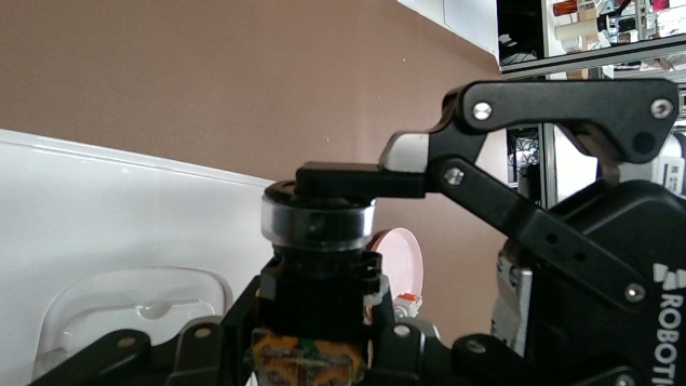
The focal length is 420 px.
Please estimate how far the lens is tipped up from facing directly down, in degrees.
about 51 deg

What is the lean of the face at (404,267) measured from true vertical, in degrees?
about 89 deg

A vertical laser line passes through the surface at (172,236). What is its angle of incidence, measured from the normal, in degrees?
about 1 deg

